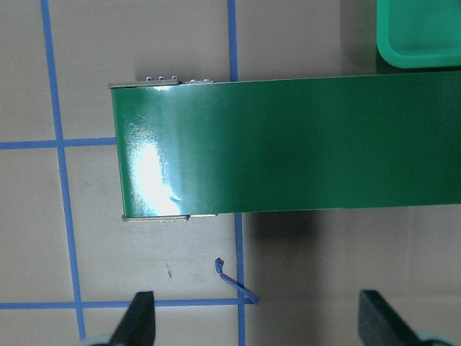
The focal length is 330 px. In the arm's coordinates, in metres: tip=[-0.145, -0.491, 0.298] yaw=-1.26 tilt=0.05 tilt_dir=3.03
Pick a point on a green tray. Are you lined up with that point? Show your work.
Green tray: at (418, 32)
Where the gripper would land: (247, 193)
Gap right in the image ≈ 0.221 m
Gap up in the image ≈ 0.194 m
Image right, in the arm's axes = (cos(yaw), sin(yaw)) = (cos(-1.26), sin(-1.26)) = (0.306, -0.952)
Image up, in the arm's axes = (-sin(yaw), cos(yaw)) = (0.952, 0.306)
Move = gap right × image right + gap up × image up = 0.221 × (0.306, -0.952) + 0.194 × (0.952, 0.306) = (0.252, -0.151) m
Target = tip + move = (-0.145, -0.491) + (0.252, -0.151) = (0.107, -0.642) m
Length of the move = √(0.252² + (-0.151)²) = 0.294 m
Lined up (within 0.02 m)? 0.294 ≥ 0.02, so no
